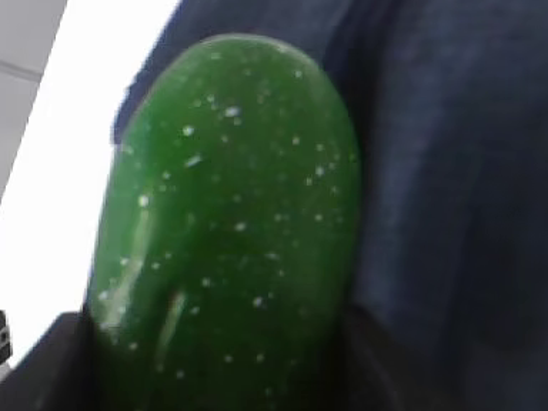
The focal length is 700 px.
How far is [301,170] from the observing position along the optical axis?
0.329ft

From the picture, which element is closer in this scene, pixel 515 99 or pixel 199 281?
pixel 199 281

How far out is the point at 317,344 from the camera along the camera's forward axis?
10.3 cm

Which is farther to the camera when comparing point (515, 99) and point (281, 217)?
point (515, 99)

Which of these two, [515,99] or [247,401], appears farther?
[515,99]

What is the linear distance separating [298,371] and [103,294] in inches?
1.21

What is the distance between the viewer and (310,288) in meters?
0.10

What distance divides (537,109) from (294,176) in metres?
0.07

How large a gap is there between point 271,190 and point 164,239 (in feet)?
0.05

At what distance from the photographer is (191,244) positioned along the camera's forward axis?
96 millimetres

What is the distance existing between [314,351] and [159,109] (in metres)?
0.04

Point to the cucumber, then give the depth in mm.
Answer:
(227, 247), 97 mm

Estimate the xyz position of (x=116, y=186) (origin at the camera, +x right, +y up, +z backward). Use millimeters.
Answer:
(-24, 3, -104)

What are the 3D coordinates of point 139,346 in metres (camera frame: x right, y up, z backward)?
(-0.019, -0.020, -0.098)

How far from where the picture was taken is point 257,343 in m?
0.10

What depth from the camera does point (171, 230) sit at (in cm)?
9.7

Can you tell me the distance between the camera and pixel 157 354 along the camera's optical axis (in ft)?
0.32

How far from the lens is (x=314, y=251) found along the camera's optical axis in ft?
0.33
